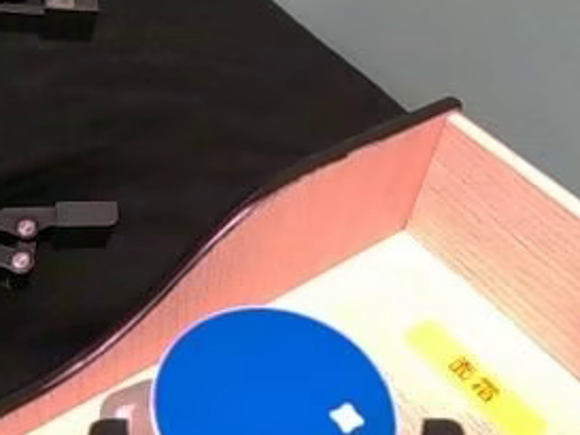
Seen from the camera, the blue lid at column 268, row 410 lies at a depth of 157mm.
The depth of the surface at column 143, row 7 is 554mm.
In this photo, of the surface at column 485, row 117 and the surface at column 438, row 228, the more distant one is the surface at column 485, row 117.
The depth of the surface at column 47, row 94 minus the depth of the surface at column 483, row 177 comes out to 194mm.
